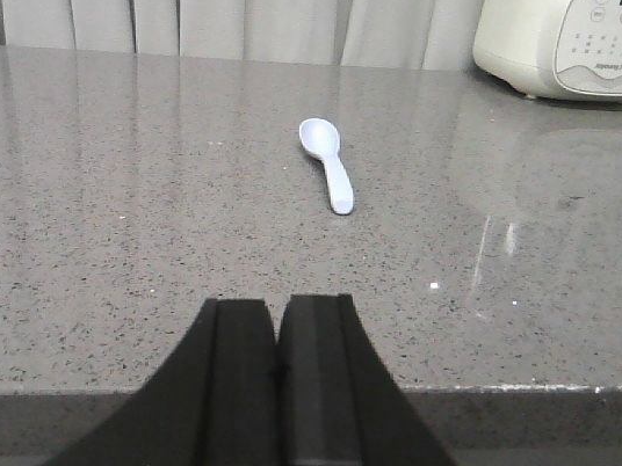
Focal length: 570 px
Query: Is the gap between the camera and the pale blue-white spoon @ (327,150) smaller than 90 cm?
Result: yes
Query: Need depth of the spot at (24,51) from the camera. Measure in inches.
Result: approximately 29.3 in
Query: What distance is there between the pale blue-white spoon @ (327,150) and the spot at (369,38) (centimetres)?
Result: approximately 41.3 cm
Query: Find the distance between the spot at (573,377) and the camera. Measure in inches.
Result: approximately 11.5 in
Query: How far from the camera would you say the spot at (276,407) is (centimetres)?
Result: approximately 8.3 cm
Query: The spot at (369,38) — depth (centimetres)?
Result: approximately 82.8 cm
